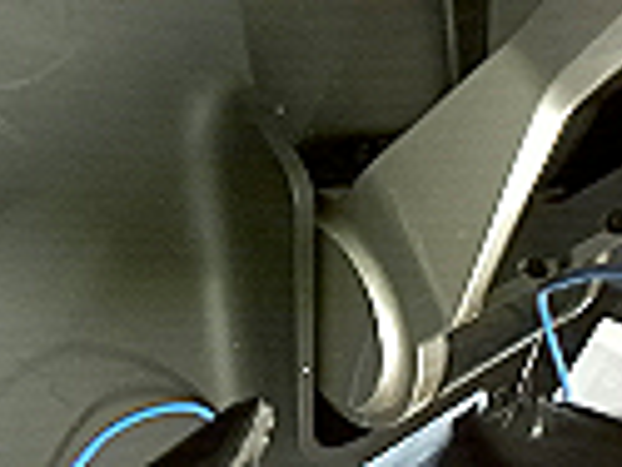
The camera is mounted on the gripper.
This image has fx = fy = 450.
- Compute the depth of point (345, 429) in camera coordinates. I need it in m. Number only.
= 0.280
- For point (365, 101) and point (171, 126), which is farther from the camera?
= point (365, 101)
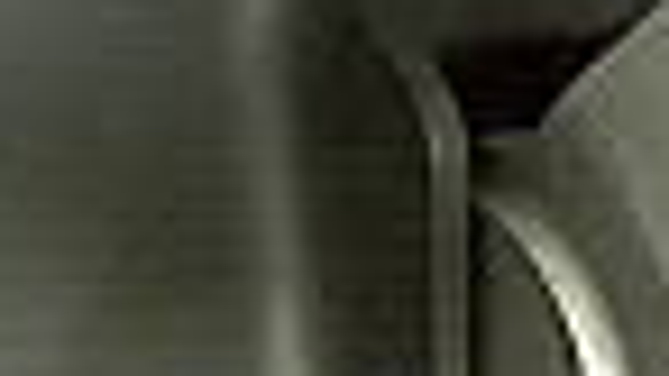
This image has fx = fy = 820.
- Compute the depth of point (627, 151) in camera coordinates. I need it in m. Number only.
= 0.180
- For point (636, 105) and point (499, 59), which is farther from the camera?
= point (499, 59)
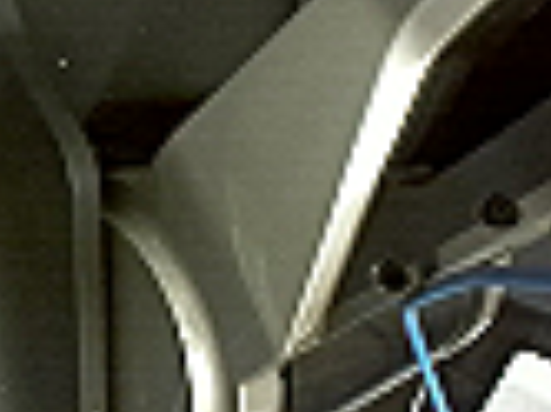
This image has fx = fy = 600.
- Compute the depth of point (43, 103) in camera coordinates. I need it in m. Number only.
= 0.186
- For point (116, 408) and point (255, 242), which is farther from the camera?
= point (116, 408)
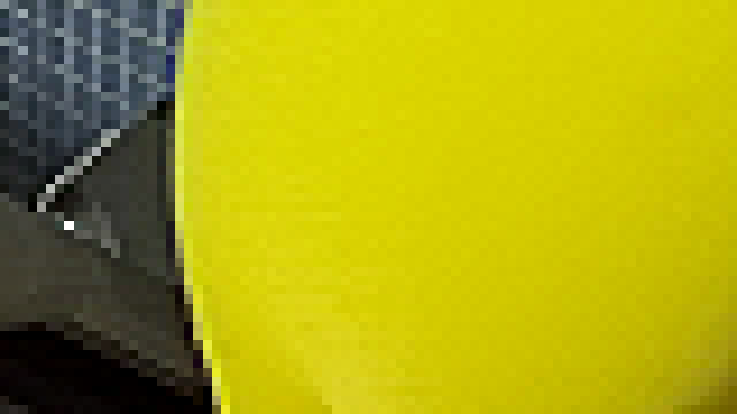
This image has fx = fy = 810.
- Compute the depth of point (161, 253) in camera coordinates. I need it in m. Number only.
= 0.582
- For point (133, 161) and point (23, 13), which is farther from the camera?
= point (23, 13)
